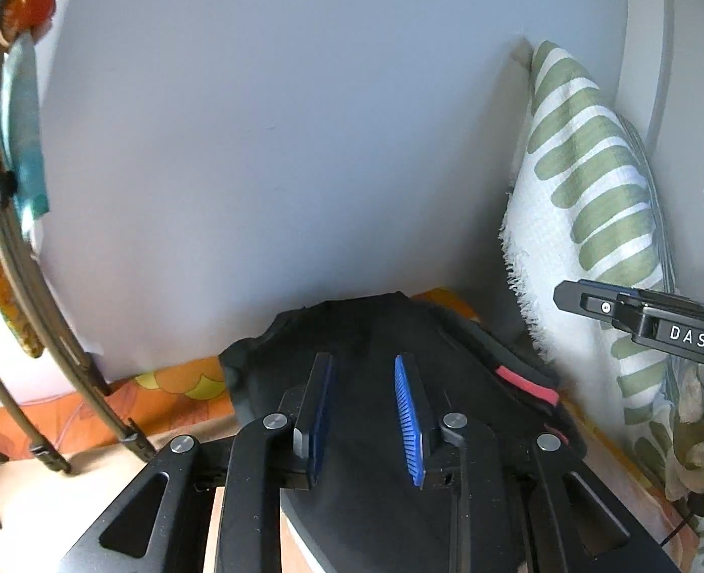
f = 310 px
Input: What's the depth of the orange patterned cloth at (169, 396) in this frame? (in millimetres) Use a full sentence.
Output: Relative to the camera, the orange patterned cloth at (169, 396) sits at a depth of 266 millimetres.
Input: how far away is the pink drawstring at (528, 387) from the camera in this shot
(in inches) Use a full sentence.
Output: Looking through the camera, the pink drawstring at (528, 387) is about 8 inches away.
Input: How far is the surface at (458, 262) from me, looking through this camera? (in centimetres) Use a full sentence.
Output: The depth of the surface at (458, 262) is 45 centimetres.
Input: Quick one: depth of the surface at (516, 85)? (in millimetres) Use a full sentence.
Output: The surface at (516, 85) is at a depth of 308 millimetres.
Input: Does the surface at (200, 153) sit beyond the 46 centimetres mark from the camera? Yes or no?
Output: No
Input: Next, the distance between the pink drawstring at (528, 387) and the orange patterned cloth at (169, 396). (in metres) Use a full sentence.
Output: The distance of the pink drawstring at (528, 387) from the orange patterned cloth at (169, 396) is about 0.33 metres.
